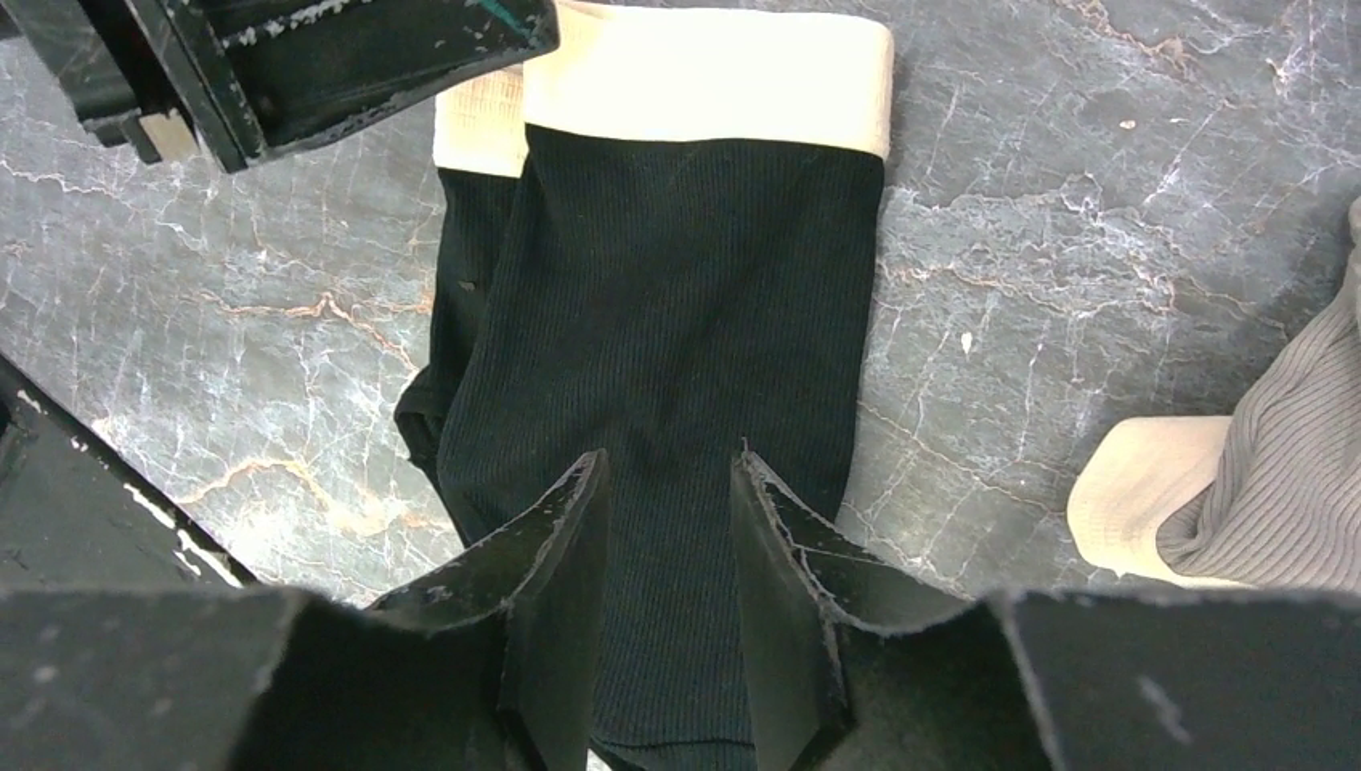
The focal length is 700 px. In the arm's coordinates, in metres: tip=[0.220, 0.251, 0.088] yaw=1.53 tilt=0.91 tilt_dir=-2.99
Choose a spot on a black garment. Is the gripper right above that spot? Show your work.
Black garment: pixel (678, 285)
Where the gripper would land: (725, 440)
Error right in the image ≈ -0.014 m
Error up in the image ≈ 0.048 m
Image right, in the arm's axes = (cos(yaw), sin(yaw)) = (cos(1.53), sin(1.53)) = (0.041, 0.999)
Image up, in the arm's axes = (-sin(yaw), cos(yaw)) = (-0.999, 0.041)
Move = error right · image right + error up · image up = -0.014 · (0.041, 0.999) + 0.048 · (-0.999, 0.041) = (-0.049, -0.012) m
Target = tip + move = (0.220, 0.251) + (-0.049, -0.012) = (0.171, 0.239) m
Length of the move = √((-0.049)² + (-0.012)²) = 0.050 m
Lined up (within 0.02 m)? 0.050 ≥ 0.02, so no
